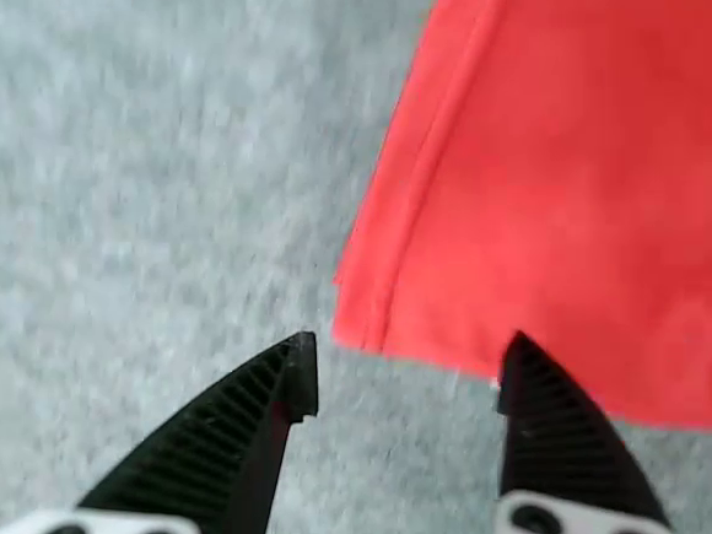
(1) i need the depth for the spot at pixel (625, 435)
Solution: I'd estimate 209 mm.
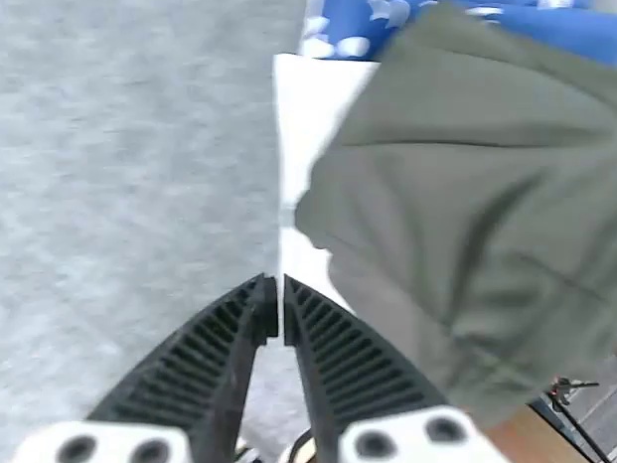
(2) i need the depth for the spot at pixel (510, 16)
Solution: I'd estimate 218 mm.
